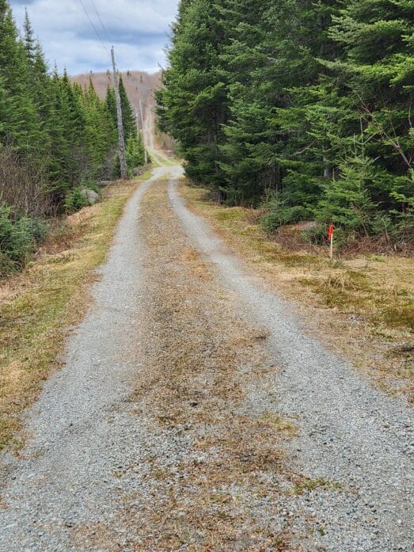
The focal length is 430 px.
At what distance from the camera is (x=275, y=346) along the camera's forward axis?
637 cm

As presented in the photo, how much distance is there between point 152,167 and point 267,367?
208ft

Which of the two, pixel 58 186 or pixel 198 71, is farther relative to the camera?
pixel 58 186

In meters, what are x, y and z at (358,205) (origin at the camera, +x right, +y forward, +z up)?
(3.99, 11.60, 1.85)

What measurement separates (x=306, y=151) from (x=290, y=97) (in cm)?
222

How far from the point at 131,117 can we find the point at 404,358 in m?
66.7

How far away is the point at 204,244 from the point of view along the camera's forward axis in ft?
45.9

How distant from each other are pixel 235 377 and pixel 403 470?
2214 millimetres

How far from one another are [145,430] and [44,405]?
1.45 meters

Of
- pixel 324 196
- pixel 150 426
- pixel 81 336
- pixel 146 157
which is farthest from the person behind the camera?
pixel 146 157

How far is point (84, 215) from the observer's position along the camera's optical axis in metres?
23.1

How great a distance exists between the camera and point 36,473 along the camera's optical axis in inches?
154

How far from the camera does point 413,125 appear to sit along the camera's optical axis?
11.3m

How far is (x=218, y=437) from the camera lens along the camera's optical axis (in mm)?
4298

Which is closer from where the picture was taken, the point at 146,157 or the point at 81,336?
the point at 81,336

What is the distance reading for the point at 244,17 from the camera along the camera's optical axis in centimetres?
1769

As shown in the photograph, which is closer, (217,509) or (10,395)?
(217,509)

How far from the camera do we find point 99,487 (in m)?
3.70

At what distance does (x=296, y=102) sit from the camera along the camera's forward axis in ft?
47.8

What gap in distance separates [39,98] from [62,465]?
35835 mm

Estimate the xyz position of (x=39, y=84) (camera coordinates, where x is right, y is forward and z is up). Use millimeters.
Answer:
(-13583, 34832, 15513)

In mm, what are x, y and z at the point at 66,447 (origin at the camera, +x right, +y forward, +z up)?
(-1430, 4298, -1737)

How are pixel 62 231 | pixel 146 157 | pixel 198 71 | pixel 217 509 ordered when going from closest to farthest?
1. pixel 217 509
2. pixel 62 231
3. pixel 198 71
4. pixel 146 157
